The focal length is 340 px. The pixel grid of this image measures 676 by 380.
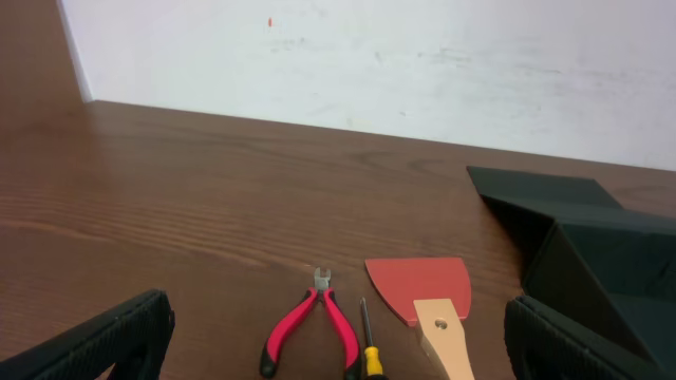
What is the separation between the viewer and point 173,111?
654mm

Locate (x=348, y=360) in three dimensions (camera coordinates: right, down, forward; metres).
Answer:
(0.005, 0.122, 0.247)

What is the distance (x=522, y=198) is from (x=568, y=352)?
1.445ft

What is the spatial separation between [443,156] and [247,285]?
0.379 metres

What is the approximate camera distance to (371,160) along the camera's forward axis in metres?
0.532

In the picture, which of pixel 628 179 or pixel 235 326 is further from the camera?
pixel 628 179

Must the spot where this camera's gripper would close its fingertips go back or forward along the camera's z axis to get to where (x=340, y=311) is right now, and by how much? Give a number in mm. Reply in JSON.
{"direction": "forward", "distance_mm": 187}

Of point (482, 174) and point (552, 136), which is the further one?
point (552, 136)

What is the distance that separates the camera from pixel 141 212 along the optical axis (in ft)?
1.280

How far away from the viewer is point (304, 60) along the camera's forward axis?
1.889ft

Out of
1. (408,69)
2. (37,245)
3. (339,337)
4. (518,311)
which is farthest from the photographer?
(408,69)

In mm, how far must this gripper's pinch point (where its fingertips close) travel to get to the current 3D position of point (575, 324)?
56

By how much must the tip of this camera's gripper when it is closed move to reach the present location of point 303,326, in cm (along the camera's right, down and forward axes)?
(-3.0, 7.7, 18.4)

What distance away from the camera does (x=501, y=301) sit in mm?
316

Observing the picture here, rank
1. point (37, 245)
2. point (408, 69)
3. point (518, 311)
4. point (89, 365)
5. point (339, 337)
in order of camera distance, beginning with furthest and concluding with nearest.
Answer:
point (408, 69)
point (37, 245)
point (339, 337)
point (518, 311)
point (89, 365)

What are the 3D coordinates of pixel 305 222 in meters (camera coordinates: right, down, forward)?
(-0.041, 0.036, 0.395)

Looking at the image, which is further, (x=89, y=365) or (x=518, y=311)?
(x=518, y=311)

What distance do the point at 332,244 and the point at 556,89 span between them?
43.8 cm

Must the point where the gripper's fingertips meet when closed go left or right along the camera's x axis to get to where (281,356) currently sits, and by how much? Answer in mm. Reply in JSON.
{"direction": "left", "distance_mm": 44}

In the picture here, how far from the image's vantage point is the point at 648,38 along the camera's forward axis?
481 millimetres

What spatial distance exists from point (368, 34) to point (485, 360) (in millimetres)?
470

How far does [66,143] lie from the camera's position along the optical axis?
520 millimetres

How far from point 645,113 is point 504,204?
12.79 inches

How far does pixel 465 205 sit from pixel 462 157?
0.143 metres

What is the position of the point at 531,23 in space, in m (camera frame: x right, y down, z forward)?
(0.275, -0.241, 0.490)

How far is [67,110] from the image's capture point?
627 millimetres

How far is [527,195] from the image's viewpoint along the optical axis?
1.550 ft
